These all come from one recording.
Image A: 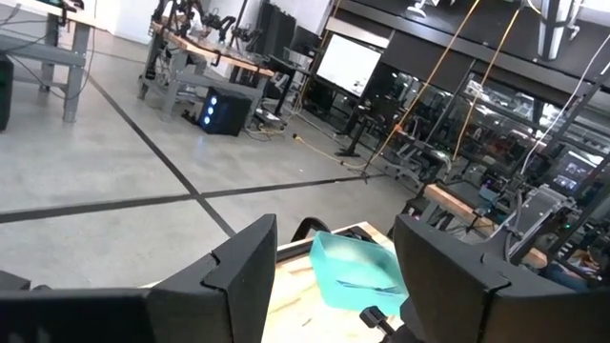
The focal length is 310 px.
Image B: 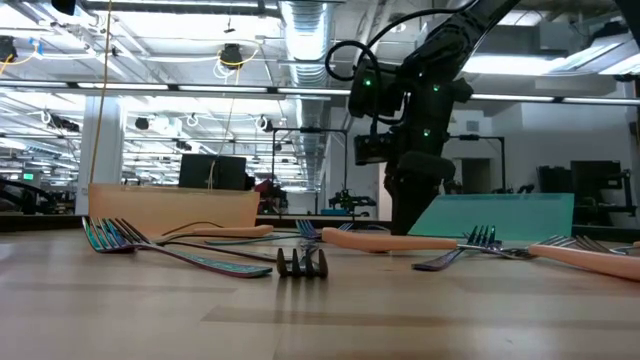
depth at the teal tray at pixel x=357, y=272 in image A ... 0.77 meters
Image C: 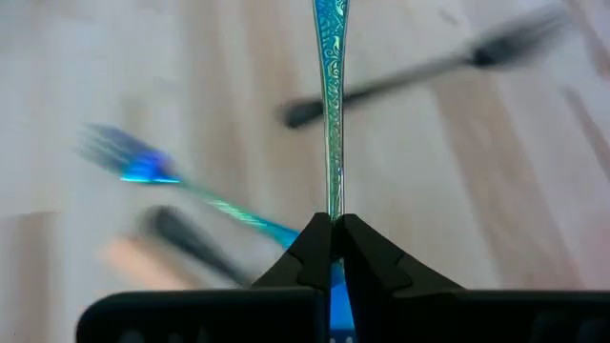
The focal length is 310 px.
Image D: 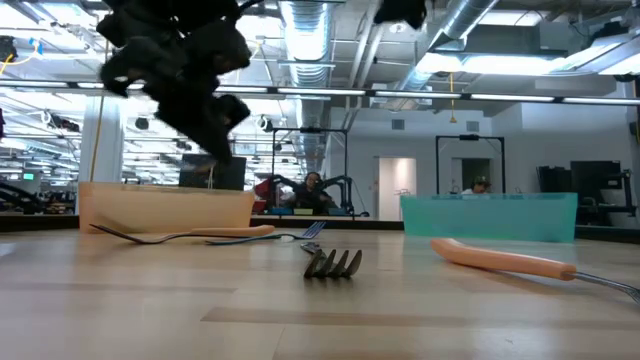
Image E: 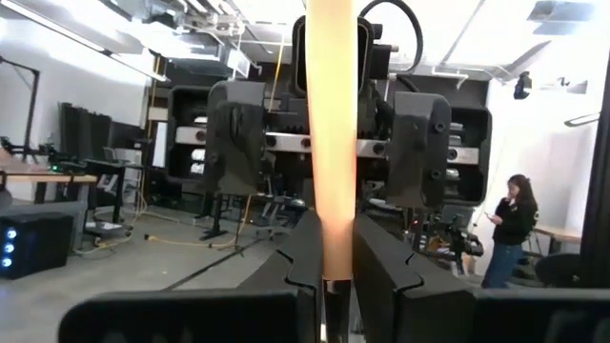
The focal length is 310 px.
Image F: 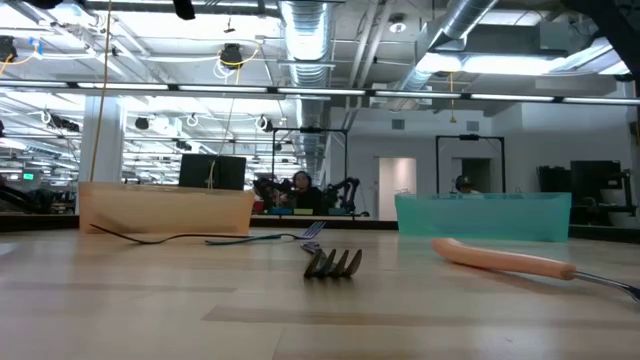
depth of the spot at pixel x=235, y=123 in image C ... 0.21 meters
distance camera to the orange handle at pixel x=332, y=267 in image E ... 0.09 meters
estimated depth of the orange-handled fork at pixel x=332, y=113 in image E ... 0.09 meters
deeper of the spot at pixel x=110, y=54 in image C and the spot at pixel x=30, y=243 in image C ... the spot at pixel x=110, y=54 in image C
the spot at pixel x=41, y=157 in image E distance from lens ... 3.25 meters
